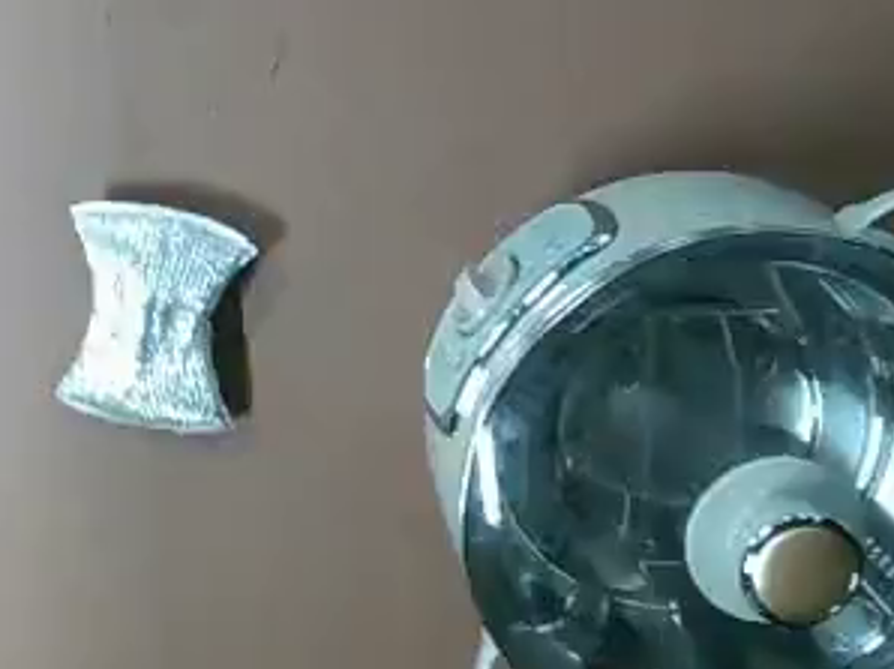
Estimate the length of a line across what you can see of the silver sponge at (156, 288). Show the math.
Physical span ≈ 11.4 cm
Opposite edges: (136, 423), (168, 209)
Apparent span = √((168 - 136)² + (423 - 209)²) = 216 px
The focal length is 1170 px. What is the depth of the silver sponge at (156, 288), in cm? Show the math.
Depth = focal length × physical span / apparent span = 1170 × 11.4 / 216 = 61.8 cm
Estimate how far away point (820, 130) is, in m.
0.571
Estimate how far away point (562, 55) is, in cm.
56.7
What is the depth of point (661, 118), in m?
0.572
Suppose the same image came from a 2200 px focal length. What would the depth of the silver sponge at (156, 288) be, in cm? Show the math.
Depth = focal length × physical span / apparent span = 2200 × 11.4 / 216 = 116.1 cm
